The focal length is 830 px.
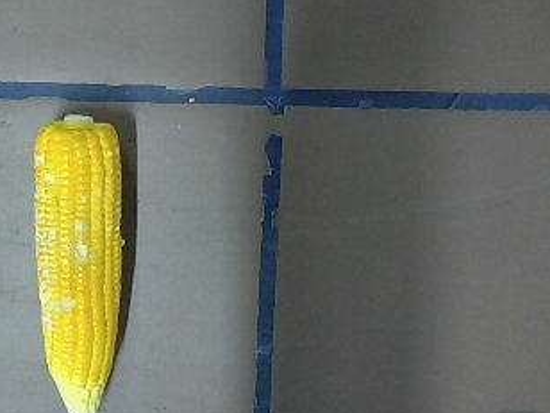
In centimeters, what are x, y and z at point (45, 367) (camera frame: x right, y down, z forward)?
(-14.1, 9.9, 50.5)

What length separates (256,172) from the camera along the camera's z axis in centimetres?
48.5

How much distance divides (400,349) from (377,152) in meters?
0.122

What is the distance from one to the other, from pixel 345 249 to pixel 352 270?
0.046 feet

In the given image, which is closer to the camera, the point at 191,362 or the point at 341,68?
the point at 341,68

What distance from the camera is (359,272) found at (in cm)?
50.6

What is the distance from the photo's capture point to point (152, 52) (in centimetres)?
46.2

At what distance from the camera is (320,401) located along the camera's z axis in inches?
20.66

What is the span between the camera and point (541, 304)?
0.520m

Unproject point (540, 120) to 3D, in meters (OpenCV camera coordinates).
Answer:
(0.150, -0.050, 0.492)

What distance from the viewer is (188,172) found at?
482 mm

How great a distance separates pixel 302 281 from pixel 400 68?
13.7cm

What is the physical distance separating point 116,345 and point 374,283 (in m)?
0.159

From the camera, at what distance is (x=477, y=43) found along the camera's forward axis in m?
0.477

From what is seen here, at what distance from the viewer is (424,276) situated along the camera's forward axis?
510 mm

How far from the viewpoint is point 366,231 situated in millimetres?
500

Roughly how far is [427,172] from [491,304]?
0.090 metres

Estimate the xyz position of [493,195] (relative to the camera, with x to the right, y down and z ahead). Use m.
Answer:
(0.125, -0.007, 0.501)

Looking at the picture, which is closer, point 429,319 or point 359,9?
point 359,9

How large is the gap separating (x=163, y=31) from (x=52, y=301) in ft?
0.534

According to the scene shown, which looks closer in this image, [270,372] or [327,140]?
[327,140]
